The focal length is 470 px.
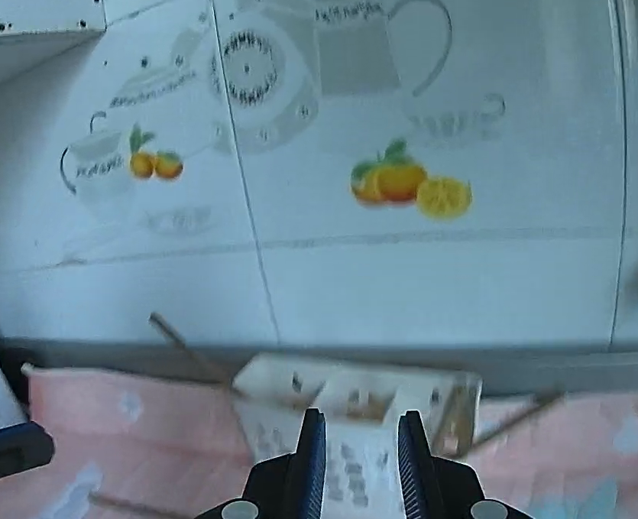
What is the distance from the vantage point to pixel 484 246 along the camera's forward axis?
380mm

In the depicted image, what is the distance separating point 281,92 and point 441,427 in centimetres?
30.2

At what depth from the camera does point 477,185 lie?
36.2cm

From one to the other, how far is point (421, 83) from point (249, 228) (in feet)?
0.664

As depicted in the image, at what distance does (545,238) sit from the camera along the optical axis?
0.360 m

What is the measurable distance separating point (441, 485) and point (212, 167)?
0.385m

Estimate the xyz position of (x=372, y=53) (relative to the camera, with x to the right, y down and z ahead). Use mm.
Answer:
(40, -165, 348)

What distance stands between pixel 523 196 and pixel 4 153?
593 mm

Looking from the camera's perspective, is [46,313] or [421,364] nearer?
[421,364]

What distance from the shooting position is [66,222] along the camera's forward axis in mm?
505

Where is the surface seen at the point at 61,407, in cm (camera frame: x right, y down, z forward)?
(-36.3, 19.5, 56.0)

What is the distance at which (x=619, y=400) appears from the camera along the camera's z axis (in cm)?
35.5

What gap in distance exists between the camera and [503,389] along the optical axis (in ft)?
1.310

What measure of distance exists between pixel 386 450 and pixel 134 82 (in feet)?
1.307

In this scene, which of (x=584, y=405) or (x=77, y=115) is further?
(x=77, y=115)

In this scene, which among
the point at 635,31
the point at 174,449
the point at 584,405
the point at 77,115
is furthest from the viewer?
the point at 174,449

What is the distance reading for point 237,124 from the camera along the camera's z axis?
40.2cm

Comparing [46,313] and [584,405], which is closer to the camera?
[584,405]

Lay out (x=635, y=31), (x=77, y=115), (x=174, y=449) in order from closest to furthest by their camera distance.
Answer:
(x=635, y=31)
(x=77, y=115)
(x=174, y=449)

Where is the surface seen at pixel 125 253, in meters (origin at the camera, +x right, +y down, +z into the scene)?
(-0.216, -0.010, 0.495)

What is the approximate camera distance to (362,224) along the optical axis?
0.405 metres

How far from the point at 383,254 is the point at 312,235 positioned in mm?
66

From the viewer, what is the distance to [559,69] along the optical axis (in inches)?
12.10
